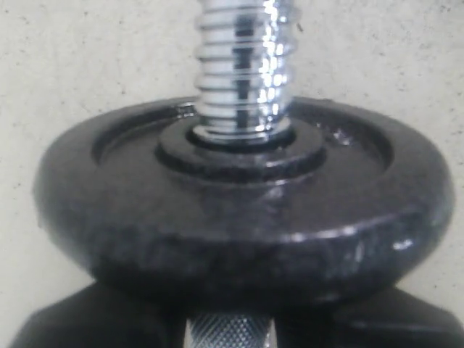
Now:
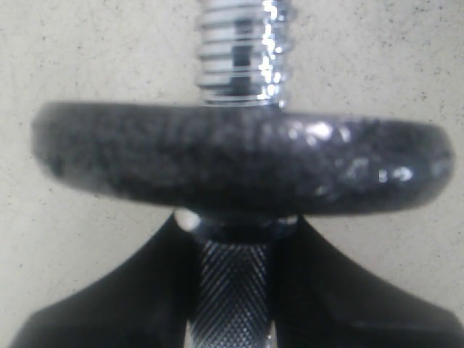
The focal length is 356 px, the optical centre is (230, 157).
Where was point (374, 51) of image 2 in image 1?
[431, 17]
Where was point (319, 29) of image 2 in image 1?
out of view
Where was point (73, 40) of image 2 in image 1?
[114, 16]
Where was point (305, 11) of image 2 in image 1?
out of view
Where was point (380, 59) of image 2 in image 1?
[437, 25]
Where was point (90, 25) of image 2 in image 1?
out of view
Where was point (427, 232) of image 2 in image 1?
out of view
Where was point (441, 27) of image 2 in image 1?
out of view
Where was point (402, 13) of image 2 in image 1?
out of view
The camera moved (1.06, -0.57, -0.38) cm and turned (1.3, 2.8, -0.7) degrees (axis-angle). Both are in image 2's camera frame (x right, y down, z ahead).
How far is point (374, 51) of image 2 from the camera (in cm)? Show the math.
Match in image 1: (431, 17)
Lens distortion: small
Without the rotation = (431, 17) rotated by (-1.3, -2.8, 0.7) degrees = (409, 32)
Parallax in x = 409 - 374 = 35 px
Pixels from centre = 409 - 230 = 179 px
Depth = (focal length × move right - pixels from centre × move ahead) / parallax = (356 × 1.06 - 179 × (-0.38)) / 35 = (377.36 - (-68.02)) / 35 = 445.38 / 35 = 12.7 cm
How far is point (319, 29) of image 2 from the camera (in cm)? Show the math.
Match in image 1: out of view, so can't triangulate
Depth by eye ≈ 13.1 cm
